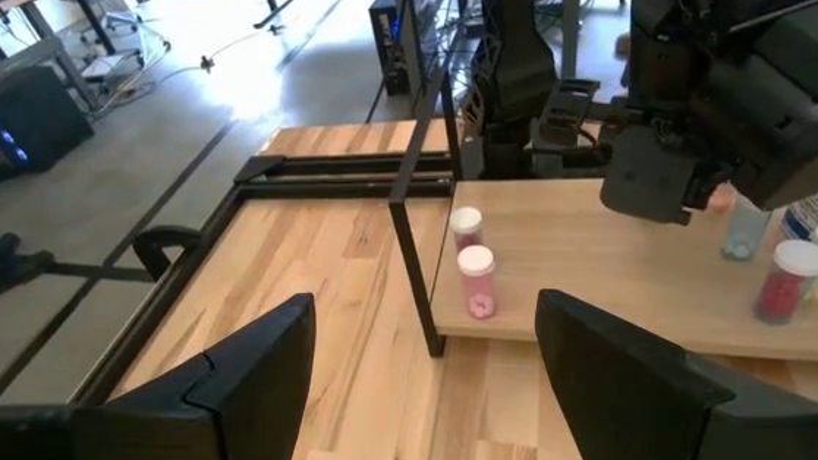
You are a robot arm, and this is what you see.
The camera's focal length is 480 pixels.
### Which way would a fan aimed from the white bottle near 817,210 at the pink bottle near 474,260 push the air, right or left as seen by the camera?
left

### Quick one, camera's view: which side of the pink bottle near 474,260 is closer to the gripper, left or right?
left

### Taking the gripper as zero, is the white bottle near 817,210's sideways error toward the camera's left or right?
right

